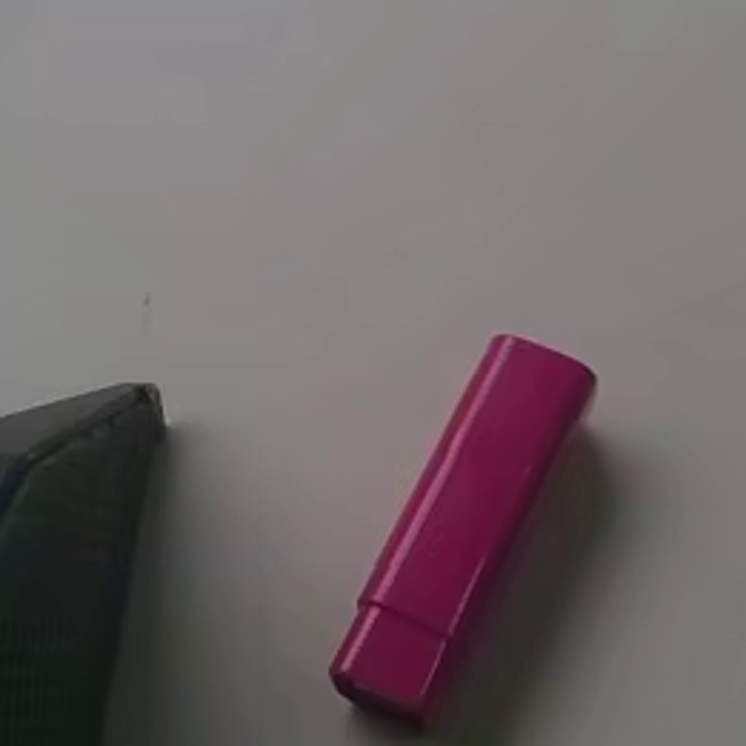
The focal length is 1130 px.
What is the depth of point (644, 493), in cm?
10.0
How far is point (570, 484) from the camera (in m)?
0.100
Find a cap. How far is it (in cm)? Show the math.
Position in the image: (464, 524)
Edges: (370, 707), (549, 349)
Size in pixels = √((549 − 370)² + (707 − 349)²) = 400 px
Real size ≈ 3.2 cm
Distance = focal length × real size ÷ size in pixels = 1130 × 3.2 ÷ 400 = 9.0 cm
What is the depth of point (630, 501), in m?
0.099
